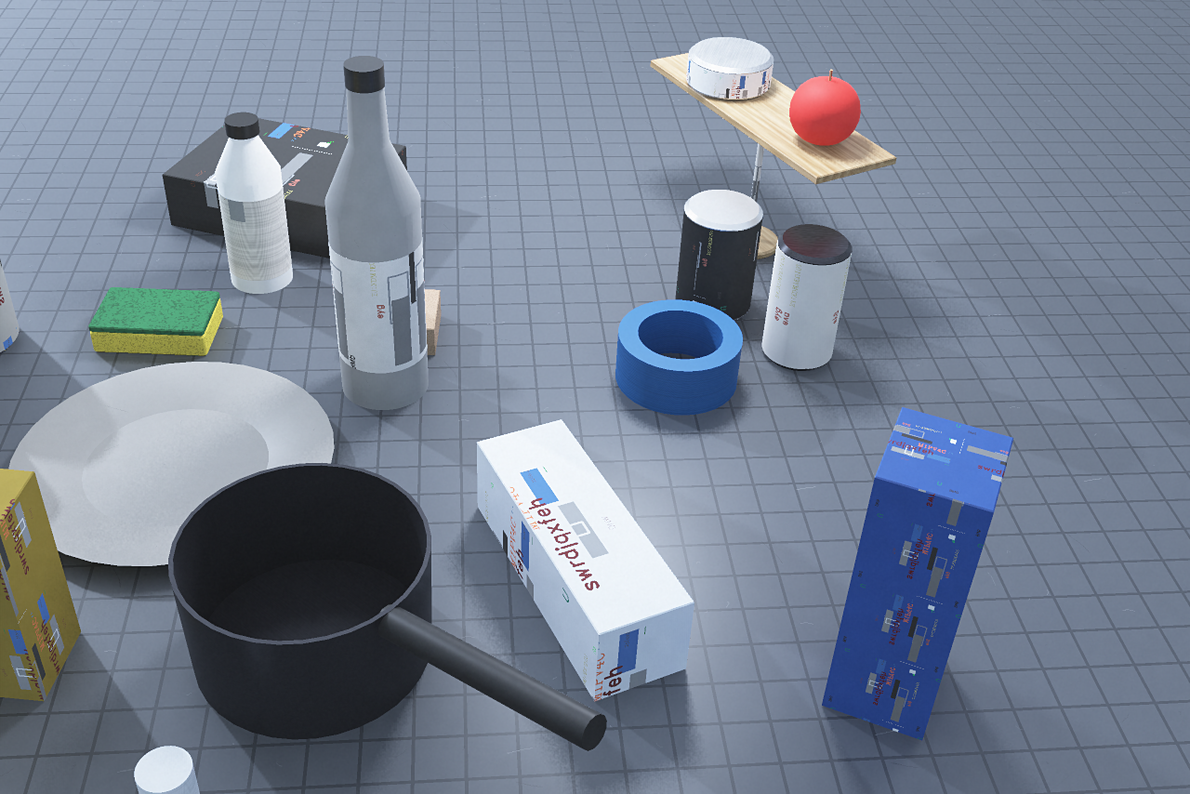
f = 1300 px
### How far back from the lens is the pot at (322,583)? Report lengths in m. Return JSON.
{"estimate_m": 0.954}

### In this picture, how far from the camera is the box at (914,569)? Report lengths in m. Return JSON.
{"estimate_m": 0.789}

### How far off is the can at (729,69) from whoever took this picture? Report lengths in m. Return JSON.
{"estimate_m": 1.260}

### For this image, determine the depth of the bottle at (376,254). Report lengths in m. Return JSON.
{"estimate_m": 1.030}

